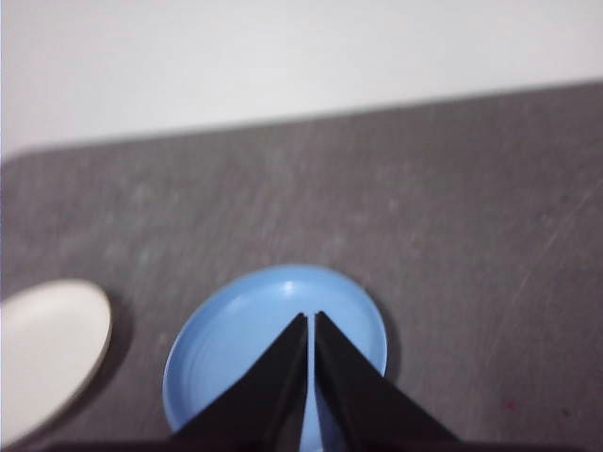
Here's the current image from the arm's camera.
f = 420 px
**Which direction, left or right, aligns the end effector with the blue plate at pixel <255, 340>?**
left

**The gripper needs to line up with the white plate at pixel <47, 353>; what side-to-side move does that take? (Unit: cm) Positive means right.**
-27.9

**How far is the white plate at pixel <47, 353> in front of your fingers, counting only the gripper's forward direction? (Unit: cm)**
27.1

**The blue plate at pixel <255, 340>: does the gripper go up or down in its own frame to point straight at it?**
down

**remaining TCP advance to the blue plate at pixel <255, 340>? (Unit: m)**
0.238

